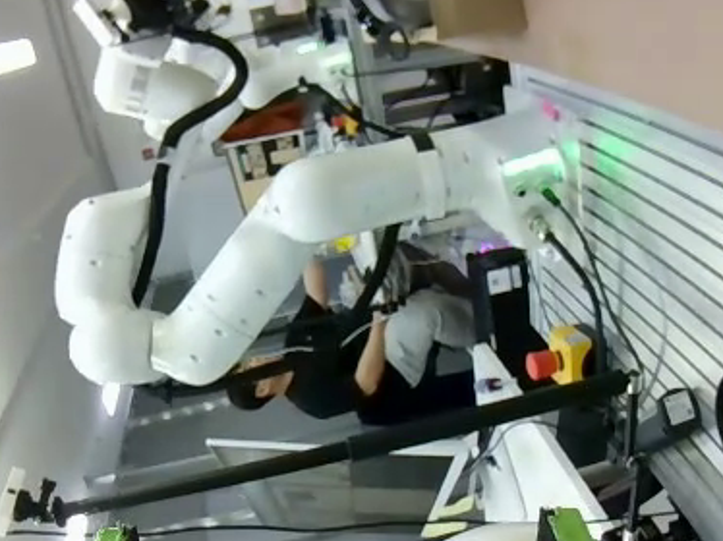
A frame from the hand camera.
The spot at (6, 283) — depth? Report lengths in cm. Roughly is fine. I'd estimate 326 cm.
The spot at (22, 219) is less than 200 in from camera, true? Yes
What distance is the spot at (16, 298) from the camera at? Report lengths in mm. The spot at (16, 298) sits about 3325 mm away.
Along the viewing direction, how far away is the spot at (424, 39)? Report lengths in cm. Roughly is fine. The spot at (424, 39) sits about 65 cm away.
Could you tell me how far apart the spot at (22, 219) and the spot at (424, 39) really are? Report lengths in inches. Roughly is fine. Straight line: 141 in.
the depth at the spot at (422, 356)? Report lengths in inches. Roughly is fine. The depth is 116 in.
